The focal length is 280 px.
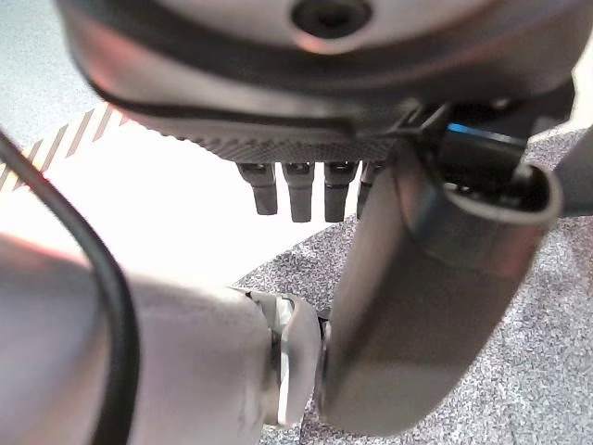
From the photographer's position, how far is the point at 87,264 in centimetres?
7.3

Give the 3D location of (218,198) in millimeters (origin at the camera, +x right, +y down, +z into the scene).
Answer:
(-169, -65, 517)

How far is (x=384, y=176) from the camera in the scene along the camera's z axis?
7.6cm

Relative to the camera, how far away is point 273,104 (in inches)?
2.18

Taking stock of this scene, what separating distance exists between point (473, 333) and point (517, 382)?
0.453 m

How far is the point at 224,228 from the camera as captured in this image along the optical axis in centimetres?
50.1

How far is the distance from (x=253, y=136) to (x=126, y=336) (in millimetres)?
60

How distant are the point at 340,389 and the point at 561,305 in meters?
0.494

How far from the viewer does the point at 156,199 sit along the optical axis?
525 millimetres

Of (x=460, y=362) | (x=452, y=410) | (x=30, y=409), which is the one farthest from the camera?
(x=452, y=410)

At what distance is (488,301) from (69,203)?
11.4 cm

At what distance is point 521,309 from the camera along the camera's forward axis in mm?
422

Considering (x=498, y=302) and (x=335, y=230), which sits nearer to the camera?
(x=498, y=302)

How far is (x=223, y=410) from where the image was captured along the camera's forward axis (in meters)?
0.120

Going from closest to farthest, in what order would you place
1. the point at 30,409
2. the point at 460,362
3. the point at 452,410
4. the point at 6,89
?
1. the point at 30,409
2. the point at 460,362
3. the point at 452,410
4. the point at 6,89

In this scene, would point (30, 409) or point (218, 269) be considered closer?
point (30, 409)

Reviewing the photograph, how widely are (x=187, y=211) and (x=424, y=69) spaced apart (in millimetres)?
525

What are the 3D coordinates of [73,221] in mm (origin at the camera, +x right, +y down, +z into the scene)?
(-65, -4, 77)

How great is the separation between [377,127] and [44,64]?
916 mm

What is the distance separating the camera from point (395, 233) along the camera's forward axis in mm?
66

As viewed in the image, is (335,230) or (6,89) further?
(6,89)

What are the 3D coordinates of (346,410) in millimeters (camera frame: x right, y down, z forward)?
(13, 62, 99)

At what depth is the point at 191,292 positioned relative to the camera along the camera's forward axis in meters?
0.117
